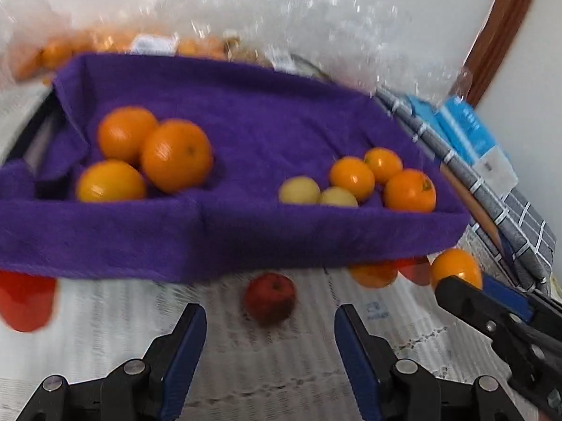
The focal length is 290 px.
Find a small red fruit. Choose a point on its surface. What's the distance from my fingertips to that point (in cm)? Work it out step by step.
Where the fingertips would meet: at (270, 311), depth: about 13.1 cm
Small red fruit: at (270, 298), depth: about 12.7 cm
Forward = object depth - fingertip depth = 12.7 - 13.1 = -0.4 cm
Right of the fingertips: about 0.0 cm
Down from the fingertips: about -0.7 cm
Straight-line distance = sqrt(forward^2 + right^2 + down^2) = sqrt((-0.4)^2 + 0.0^2 + (-0.7)^2) = 0.8 cm
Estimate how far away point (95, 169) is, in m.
0.121
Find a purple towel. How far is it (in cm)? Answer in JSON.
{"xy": [228, 239], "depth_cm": 12.7}
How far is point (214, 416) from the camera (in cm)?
10.2
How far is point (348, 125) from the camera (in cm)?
28.2
